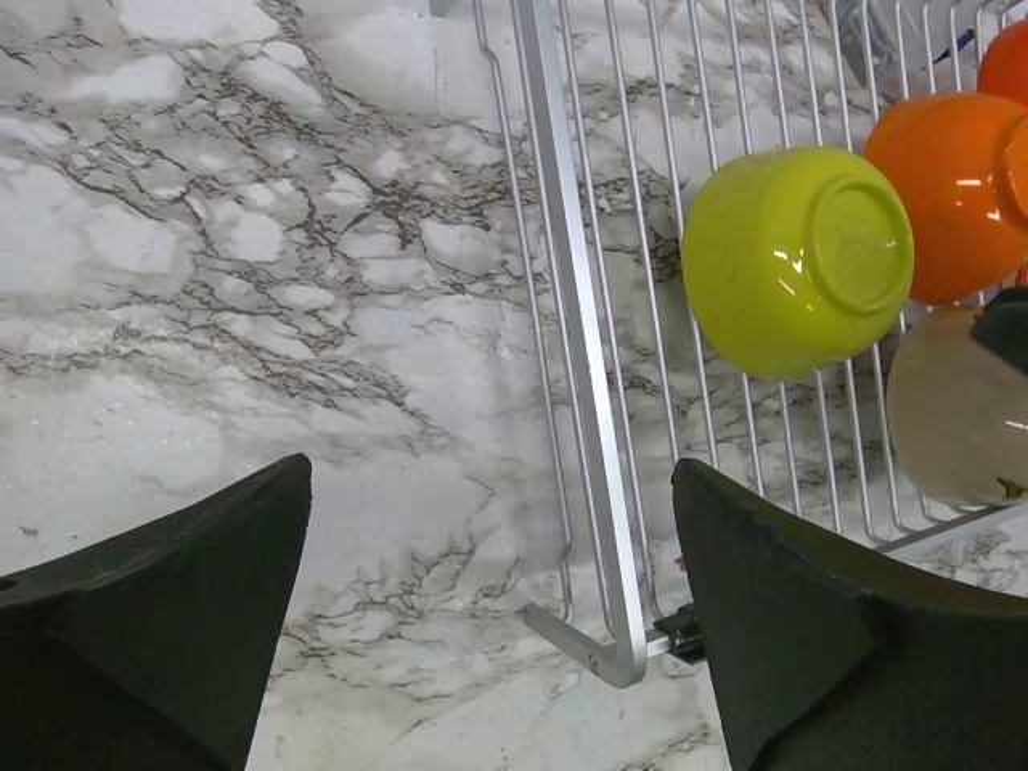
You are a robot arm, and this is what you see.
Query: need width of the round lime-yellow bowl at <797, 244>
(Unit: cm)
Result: 9.7 cm
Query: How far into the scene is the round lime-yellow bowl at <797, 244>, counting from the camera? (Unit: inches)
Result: 10.1 in
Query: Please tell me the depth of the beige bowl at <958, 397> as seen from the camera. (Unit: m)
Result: 0.313 m
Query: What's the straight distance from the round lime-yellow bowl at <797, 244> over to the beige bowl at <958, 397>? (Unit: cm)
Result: 13.6 cm
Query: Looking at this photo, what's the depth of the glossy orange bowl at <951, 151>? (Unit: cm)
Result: 30.8 cm
